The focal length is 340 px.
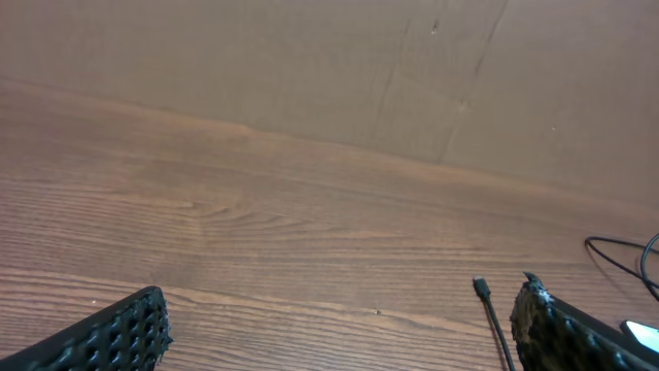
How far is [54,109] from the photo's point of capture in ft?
1.611

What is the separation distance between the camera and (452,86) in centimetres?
58.4

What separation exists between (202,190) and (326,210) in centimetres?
15.5

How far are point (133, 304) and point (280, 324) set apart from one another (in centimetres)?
21.5

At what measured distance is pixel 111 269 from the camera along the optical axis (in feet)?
0.932

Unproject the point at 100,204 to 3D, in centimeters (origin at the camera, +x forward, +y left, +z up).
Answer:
(34.7, 24.1, -1.9)

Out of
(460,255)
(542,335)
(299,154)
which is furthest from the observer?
(299,154)

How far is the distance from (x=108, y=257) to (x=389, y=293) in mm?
262

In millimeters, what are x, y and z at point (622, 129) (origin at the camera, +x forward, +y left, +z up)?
(630, -555, 108)

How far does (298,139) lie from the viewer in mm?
592

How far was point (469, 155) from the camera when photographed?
648 millimetres

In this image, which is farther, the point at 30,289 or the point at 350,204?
the point at 350,204

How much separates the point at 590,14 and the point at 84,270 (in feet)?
2.496

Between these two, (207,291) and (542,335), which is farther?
(207,291)

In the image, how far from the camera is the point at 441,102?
59.7 centimetres

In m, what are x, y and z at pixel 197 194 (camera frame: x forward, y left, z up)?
(0.399, 0.159, -0.010)

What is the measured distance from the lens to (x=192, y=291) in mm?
284

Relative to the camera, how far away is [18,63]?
1.775 ft

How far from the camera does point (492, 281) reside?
38.3 cm

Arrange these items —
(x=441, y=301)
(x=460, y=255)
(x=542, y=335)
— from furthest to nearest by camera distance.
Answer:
1. (x=460, y=255)
2. (x=441, y=301)
3. (x=542, y=335)

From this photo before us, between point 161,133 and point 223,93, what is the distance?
13.0 centimetres

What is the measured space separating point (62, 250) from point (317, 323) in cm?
23.1

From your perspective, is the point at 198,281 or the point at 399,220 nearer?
the point at 198,281
